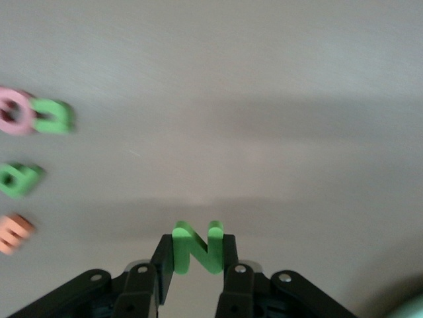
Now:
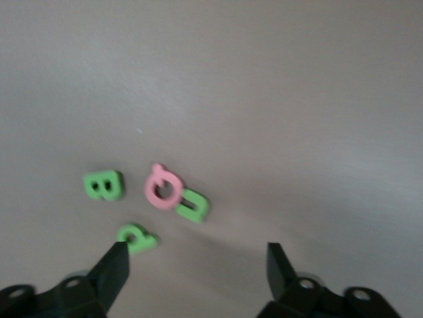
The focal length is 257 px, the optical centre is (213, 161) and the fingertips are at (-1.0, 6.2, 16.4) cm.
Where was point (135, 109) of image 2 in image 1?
out of view
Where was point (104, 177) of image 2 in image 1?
out of view
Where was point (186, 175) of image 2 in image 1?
[27, 85]
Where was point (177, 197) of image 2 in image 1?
[28, 112]
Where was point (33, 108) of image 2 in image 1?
out of view
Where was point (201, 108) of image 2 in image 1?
out of view
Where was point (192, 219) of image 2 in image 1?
[57, 131]
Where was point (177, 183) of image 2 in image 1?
[20, 98]
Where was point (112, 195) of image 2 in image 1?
out of view
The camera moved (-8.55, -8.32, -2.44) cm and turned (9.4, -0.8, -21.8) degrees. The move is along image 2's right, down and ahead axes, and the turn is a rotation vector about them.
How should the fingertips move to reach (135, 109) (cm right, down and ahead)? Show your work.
Same point in image 1: out of view, so can't triangulate
Depth ≈ 22.5 cm
Right of the camera = (x - centre x) * depth / focal length = (135 - 213) * 22.5 / 257 = -6.8 cm
Down from the camera = (y - centre y) * depth / focal length = (109 - 161) * 22.5 / 257 = -4.6 cm
From the fingertips = (right, down, depth) - fingertips = (-6.8, -4.6, 22.5) - (-1.0, 6.2, 16.4) = (-5.8, -10.8, 6.1) cm
Between the fingers? no
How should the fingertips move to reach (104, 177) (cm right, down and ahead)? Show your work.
Same point in image 1: out of view, so can't triangulate
Depth ≈ 22.4 cm
Right of the camera = (x - centre x) * depth / focal length = (104 - 213) * 22.4 / 257 = -9.5 cm
Down from the camera = (y - centre y) * depth / focal length = (177 - 161) * 22.4 / 257 = 1.4 cm
From the fingertips = (right, down, depth) - fingertips = (-9.5, 1.4, 22.4) - (-1.0, 6.2, 16.4) = (-8.5, -4.8, 6.0) cm
Between the fingers? no
